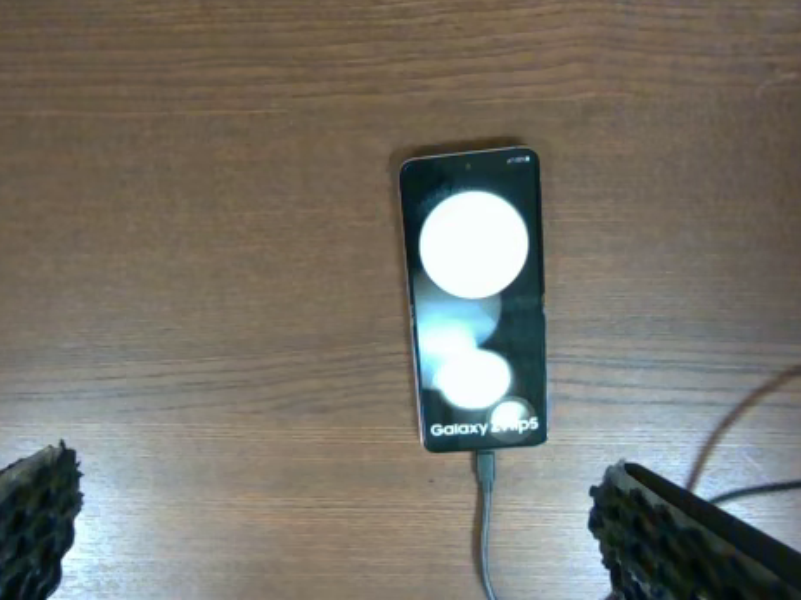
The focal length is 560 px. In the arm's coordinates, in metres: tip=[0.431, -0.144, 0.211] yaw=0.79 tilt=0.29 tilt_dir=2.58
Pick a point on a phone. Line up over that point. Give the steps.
Phone: at (473, 230)
Going straight down, the gripper lands at: (374, 282)
Error right in the image ≈ 0.050 m
Error up in the image ≈ 0.030 m
Image right, in the arm's axes = (cos(yaw), sin(yaw)) = (cos(0.79), sin(0.79)) = (0.704, 0.710)
Image up, in the arm's axes = (-sin(yaw), cos(yaw)) = (-0.710, 0.704)
Move = error right × image right + error up × image up = 0.050 × (0.704, 0.710) + 0.030 × (-0.710, 0.704) = (0.014, 0.057) m
Goal = tip + move = (0.431, -0.144) + (0.014, 0.057) = (0.445, -0.087) m
Length of the move = √(0.014² + 0.057²) = 0.059 m
Lined up before moving (within 0.02 m)? 0.059 ≥ 0.02, so no
